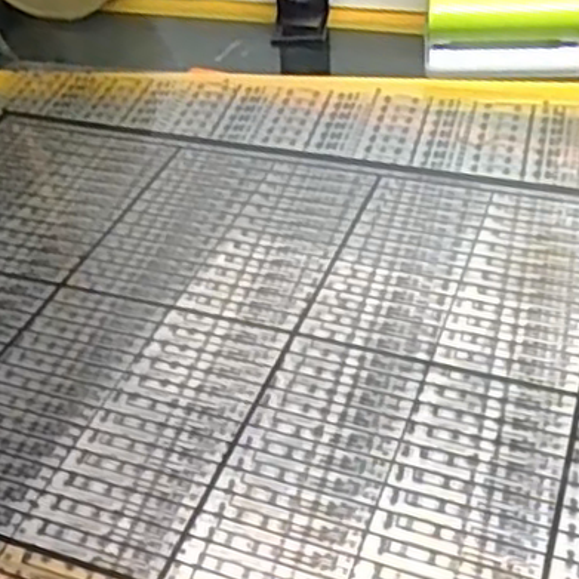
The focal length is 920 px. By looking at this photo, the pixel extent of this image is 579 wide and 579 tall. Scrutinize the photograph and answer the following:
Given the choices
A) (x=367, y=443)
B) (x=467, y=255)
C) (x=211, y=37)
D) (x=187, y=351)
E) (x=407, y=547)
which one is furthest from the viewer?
(x=211, y=37)

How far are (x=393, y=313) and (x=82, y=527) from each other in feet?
0.551

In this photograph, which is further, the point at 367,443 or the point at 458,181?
the point at 458,181

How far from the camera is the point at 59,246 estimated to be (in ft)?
1.572

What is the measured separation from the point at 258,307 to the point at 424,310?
0.249ft

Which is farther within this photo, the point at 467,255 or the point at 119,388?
the point at 467,255

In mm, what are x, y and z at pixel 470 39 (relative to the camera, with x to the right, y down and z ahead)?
(118, -163, 608)

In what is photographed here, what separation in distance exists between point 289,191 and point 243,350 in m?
0.130

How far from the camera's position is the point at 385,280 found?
0.438 metres

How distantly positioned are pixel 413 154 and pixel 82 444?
0.263 meters

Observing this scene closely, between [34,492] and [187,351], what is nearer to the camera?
[34,492]

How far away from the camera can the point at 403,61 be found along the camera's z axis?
70.9 centimetres

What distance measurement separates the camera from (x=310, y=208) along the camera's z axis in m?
0.490

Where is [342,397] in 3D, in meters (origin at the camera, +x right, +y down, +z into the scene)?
(0.022, 0.045, 0.380)

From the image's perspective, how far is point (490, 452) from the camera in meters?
0.355

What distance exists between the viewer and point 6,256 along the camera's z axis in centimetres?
47.6

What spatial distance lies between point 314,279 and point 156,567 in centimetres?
16.9

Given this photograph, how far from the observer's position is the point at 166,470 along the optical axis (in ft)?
1.160

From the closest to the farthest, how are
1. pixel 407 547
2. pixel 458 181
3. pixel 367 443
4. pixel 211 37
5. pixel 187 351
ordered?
1. pixel 407 547
2. pixel 367 443
3. pixel 187 351
4. pixel 458 181
5. pixel 211 37

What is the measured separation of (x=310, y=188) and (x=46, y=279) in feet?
0.494

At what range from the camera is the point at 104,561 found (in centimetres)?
32.4

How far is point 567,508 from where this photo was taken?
33.2 cm

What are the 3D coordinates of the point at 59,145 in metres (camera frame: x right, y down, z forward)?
(-0.142, -0.089, 0.563)
